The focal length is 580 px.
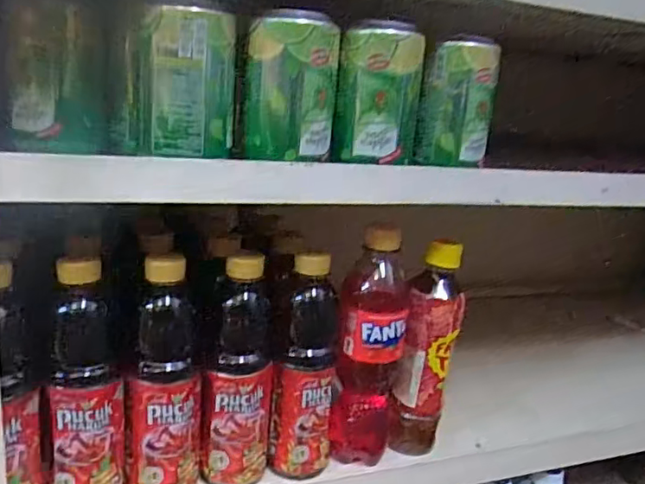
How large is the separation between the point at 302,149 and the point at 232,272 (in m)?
0.112

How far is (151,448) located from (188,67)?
0.910ft

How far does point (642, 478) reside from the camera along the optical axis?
793 mm

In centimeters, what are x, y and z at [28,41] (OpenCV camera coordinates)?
(-19.5, -13.4, 38.3)

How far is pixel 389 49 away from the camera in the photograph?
15.43 inches

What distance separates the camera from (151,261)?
0.416 m

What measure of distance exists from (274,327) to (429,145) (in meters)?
0.188

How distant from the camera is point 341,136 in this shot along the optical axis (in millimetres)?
415

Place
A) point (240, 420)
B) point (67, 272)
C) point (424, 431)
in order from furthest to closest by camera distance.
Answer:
point (424, 431) > point (240, 420) > point (67, 272)

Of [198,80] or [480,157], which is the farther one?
[480,157]

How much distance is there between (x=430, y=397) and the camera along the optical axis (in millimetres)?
520

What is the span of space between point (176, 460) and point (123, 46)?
30.9cm

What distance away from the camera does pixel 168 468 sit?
44.0 cm

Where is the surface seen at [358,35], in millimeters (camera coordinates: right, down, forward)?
(25, -143, 398)

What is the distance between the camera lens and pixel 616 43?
537 mm

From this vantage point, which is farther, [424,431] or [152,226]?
[424,431]

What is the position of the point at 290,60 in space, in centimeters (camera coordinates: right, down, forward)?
(-2.0, -11.8, 37.3)

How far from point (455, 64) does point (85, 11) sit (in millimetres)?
263

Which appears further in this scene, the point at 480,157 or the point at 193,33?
the point at 480,157

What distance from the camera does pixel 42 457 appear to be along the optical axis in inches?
16.46

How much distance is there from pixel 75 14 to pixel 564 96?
0.468 metres

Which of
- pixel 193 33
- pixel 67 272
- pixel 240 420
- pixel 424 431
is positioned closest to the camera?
pixel 193 33

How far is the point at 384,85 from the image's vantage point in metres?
0.399
